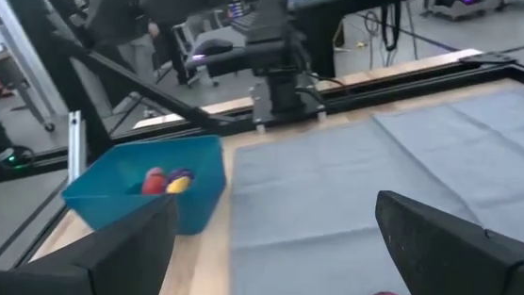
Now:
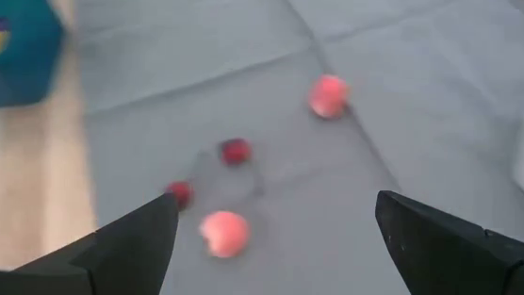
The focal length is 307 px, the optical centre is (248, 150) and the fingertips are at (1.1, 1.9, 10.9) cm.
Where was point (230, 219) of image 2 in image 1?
out of view
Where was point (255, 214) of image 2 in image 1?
out of view
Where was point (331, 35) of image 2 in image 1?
[479, 200]
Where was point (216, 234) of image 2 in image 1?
out of view
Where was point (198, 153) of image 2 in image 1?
out of view
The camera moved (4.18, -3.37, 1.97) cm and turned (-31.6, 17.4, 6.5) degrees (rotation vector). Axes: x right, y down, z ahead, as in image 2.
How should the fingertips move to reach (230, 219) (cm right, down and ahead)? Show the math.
Same point in image 1: out of view, so can't triangulate
Depth ≈ 20.9 cm
Right of the camera = (x - centre x) × depth / focal length = (230 - 248) × 20.9 / 307 = -1.2 cm
Down from the camera = (y - centre y) × depth / focal length = (219 - 150) × 20.9 / 307 = 4.7 cm
From the fingertips = (right, down, depth) - fingertips = (-1.2, 4.7, 20.9) - (1.1, 1.9, 10.9) = (-2.3, 2.8, 10.0) cm
Between the fingers? no
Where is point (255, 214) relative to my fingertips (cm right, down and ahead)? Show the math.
Same point in image 1: out of view, so can't triangulate
Depth ≈ 23.3 cm
Right of the camera = (x - centre x) × depth / focal length = (255 - 248) × 23.3 / 307 = 0.5 cm
Down from the camera = (y - centre y) × depth / focal length = (214 - 150) × 23.3 / 307 = 4.9 cm
From the fingertips = (right, down, depth) - fingertips = (0.5, 4.9, 23.3) - (1.1, 1.9, 10.9) = (-0.6, 3.0, 12.4) cm
Between the fingers? no
